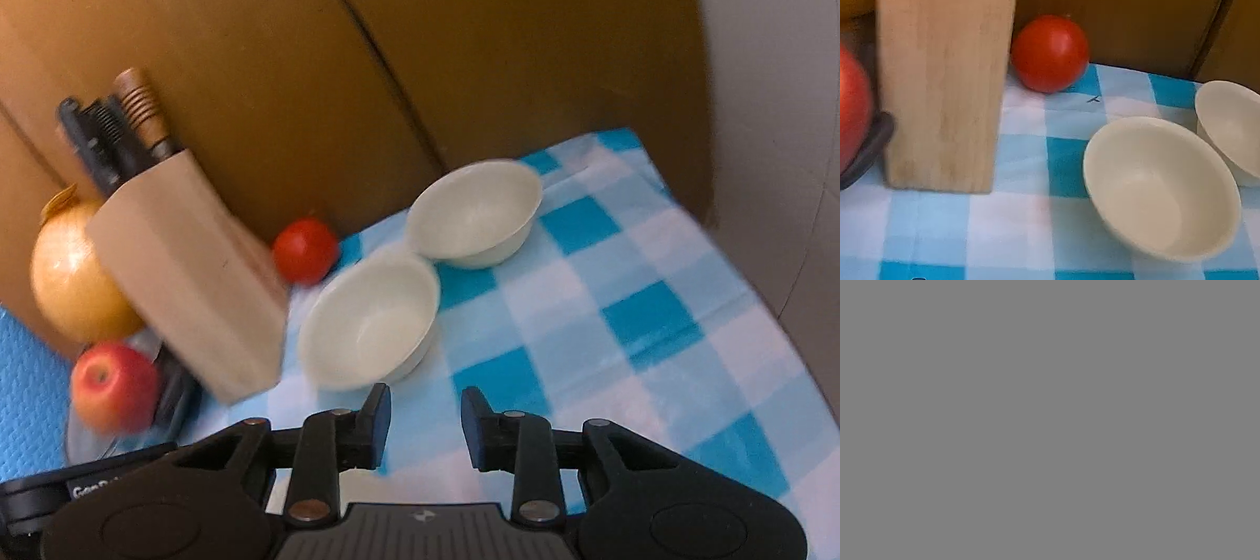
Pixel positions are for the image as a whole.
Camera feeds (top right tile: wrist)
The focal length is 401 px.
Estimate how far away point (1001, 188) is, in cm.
28.2
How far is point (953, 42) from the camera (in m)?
0.197
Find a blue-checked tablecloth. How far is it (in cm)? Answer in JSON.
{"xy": [1012, 241], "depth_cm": 26.0}
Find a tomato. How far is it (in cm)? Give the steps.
Position in the image: (1050, 54)
Edge pixels: (1022, 27), (1076, 81)
Size in the image = √((1076 - 1022)² + (81 - 27)²) = 76 px
True size ≈ 6.3 cm
Distance = focal length · true size / size in the image = 401 · 6.3 / 76 = 33.2 cm
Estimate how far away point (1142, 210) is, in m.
0.288
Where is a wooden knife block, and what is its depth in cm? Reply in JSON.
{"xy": [948, 11], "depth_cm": 18.5}
